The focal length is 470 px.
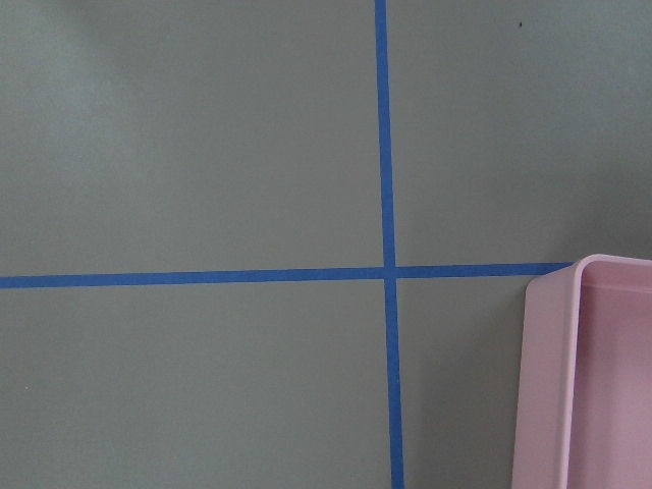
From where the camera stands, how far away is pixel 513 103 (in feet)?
1.331

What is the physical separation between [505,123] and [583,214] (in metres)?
0.099

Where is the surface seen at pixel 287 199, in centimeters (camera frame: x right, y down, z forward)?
(-3.3, -4.1, 40.2)

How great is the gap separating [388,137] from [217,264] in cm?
18.1

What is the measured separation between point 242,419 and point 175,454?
61 millimetres

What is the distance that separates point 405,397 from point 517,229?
0.166 m

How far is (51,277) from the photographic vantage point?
1.314 ft

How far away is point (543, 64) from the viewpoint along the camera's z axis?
40.8 cm

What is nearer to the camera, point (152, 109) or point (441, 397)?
point (441, 397)

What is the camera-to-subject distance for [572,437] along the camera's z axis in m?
0.372

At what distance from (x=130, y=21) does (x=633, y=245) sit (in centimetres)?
47.4

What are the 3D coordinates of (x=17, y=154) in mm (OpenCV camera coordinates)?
(-270, -81, 412)

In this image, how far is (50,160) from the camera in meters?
0.411

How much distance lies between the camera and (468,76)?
40.9cm

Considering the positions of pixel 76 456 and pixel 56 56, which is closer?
pixel 76 456

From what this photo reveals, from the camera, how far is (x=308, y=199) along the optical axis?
402 mm

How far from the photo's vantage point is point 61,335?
1.297 feet

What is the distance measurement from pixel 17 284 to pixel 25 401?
9.8cm

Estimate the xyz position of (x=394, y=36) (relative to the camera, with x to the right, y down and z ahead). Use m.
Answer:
(0.060, -0.185, 0.415)

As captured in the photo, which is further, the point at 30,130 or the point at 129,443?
the point at 30,130

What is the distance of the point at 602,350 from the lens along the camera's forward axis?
1.241ft
